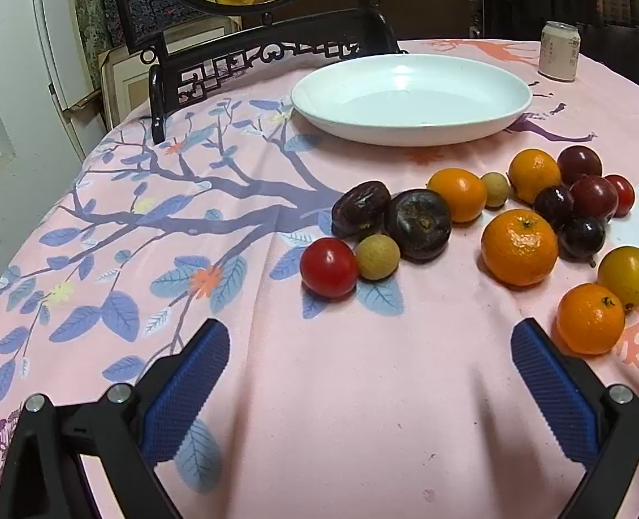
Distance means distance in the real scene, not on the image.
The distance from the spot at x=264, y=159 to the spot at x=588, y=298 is 28 cm.
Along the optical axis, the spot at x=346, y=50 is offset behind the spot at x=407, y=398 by 34 cm.
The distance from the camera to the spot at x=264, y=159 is 31 cm.
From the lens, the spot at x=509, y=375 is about 14 cm away.
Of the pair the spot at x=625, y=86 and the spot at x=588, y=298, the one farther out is the spot at x=625, y=86.
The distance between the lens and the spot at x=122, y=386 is 8 cm.
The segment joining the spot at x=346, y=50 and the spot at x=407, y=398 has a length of 53 cm.
